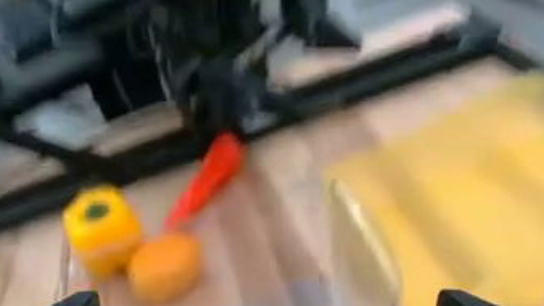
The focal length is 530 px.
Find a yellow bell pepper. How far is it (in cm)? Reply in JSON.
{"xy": [102, 221], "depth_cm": 54.6}
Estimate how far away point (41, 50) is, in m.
1.062
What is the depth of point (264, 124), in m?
0.680
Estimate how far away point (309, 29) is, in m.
0.487
